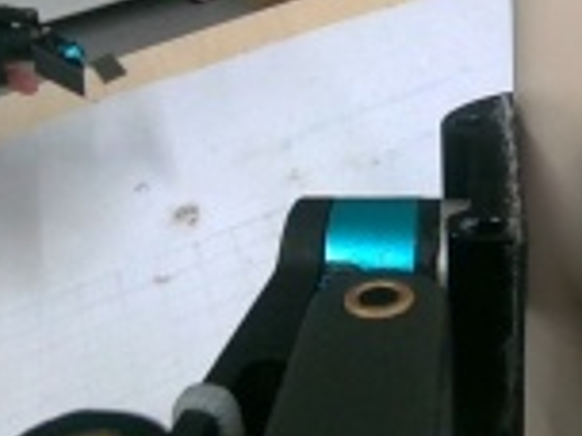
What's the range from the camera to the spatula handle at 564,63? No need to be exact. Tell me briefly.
Close to 10 centimetres.
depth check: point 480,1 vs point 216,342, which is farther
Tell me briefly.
Point 480,1 sits farther back.
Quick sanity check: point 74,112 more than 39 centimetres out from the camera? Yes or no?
yes
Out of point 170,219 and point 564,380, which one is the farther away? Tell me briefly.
The more distant is point 170,219.
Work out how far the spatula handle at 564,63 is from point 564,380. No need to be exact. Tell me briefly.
Approximately 4 centimetres.
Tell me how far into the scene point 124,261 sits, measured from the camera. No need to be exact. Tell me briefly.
Roughly 55 centimetres.
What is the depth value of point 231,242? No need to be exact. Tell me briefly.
Maybe 54 centimetres.
